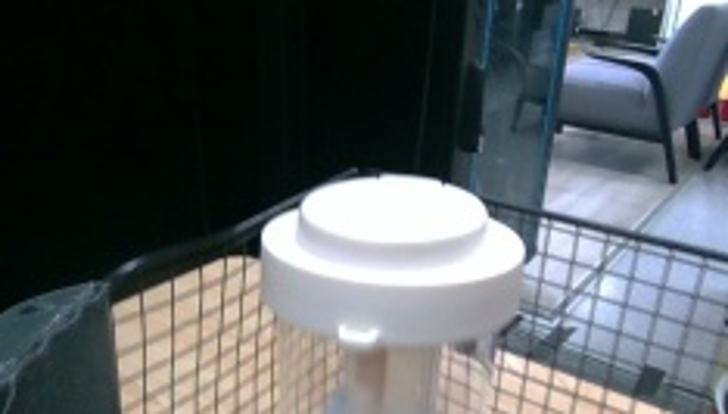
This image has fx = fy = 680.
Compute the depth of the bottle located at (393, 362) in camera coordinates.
190mm
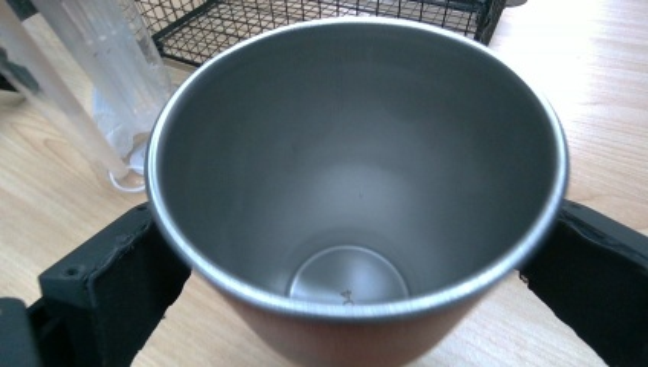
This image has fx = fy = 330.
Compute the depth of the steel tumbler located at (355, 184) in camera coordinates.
136mm
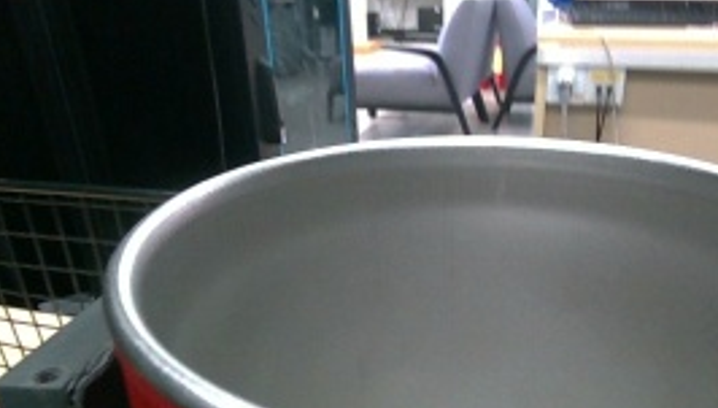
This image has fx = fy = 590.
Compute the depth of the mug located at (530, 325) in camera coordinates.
134mm
